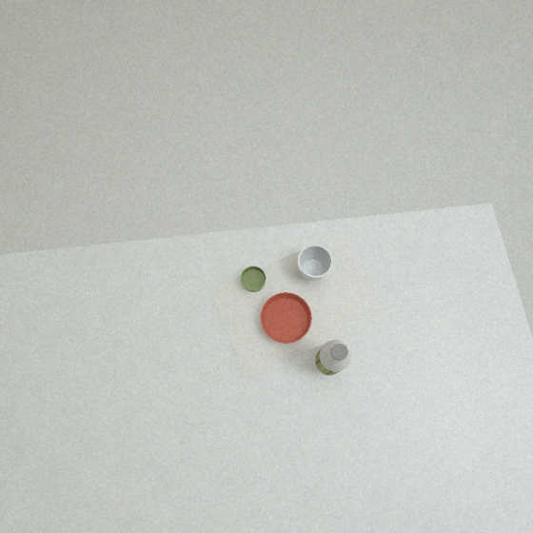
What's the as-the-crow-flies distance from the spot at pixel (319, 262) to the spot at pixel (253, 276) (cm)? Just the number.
15.7
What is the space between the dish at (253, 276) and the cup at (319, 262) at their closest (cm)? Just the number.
7.6
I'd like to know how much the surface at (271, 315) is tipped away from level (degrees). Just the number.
0
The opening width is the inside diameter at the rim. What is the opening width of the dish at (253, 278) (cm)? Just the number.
5.5
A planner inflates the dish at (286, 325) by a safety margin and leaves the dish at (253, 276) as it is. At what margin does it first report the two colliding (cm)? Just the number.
3.2
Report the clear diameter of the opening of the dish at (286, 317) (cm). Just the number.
10.8
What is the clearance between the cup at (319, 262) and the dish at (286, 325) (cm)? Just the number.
4.2
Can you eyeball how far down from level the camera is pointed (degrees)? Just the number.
72
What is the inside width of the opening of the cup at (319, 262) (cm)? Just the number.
6.9
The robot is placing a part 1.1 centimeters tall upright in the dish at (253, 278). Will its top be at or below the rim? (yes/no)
Yes.
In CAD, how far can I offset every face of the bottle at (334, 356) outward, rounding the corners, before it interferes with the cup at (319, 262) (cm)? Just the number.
14.3
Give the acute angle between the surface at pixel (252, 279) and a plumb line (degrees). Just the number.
90
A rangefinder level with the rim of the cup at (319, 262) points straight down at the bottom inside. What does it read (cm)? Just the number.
5.8
